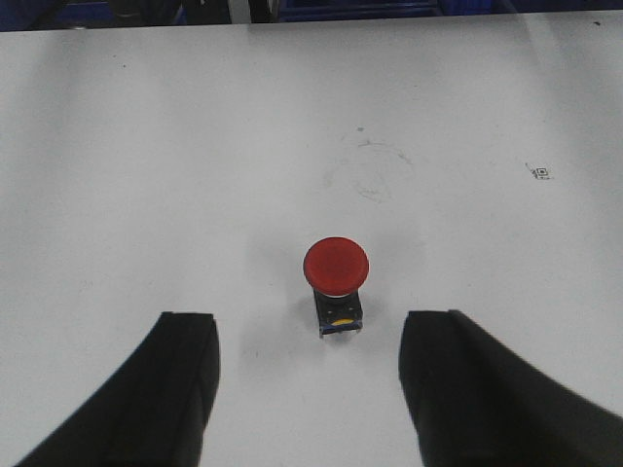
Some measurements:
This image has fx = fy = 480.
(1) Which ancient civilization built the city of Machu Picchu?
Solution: The Inca built Machu Picchu.
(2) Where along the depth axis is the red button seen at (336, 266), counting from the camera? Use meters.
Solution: 0.281 meters
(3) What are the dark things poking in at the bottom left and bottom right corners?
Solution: They look like the two blurry black fingers of a gripper.
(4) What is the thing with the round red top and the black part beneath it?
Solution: It looks like a red push button with a black body and a yellowish patch at its base.
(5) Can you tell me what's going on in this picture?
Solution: A camera looks down at a pale tabletop where a small object stands between two dark gripper fingers, with a dark area along the far edge.
